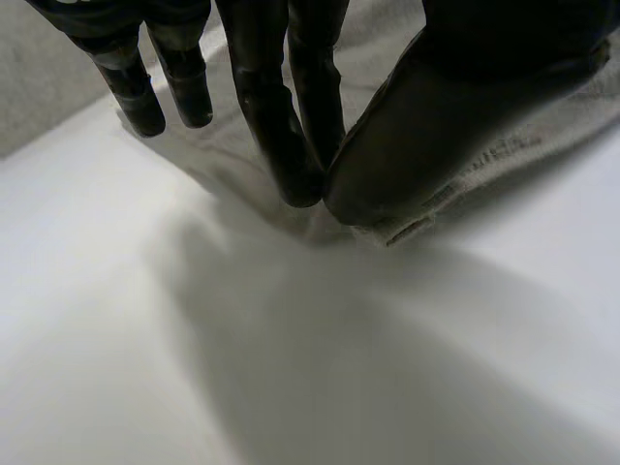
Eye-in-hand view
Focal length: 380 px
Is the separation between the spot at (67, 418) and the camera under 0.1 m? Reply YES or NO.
NO
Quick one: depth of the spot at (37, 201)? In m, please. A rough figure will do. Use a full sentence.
Relative to the camera, the spot at (37, 201) sits at a depth of 0.33 m.
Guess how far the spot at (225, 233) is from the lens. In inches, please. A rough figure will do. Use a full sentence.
The distance from the camera to the spot at (225, 233) is 7 in.
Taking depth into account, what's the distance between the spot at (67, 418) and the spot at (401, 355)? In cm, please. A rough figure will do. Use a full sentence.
The estimated distance from the spot at (401, 355) to the spot at (67, 418) is 12 cm.
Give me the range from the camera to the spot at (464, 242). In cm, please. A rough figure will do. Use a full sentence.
The distance between the lens and the spot at (464, 242) is 12 cm.
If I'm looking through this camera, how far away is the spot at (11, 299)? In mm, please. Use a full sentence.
The range from the camera to the spot at (11, 299) is 215 mm.
